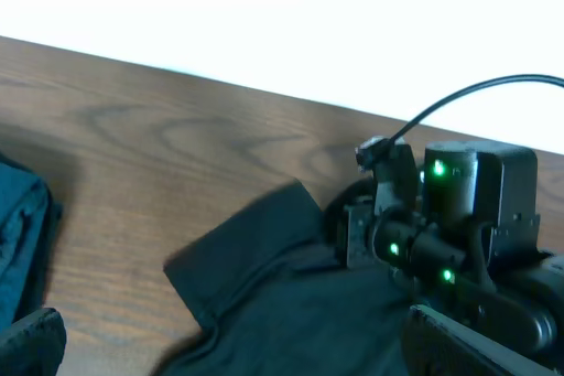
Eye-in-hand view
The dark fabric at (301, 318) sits 34.3 centimetres from the gripper's fingertips.
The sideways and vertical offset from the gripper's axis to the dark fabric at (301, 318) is 7.6 centimetres right and 23.3 centimetres down.
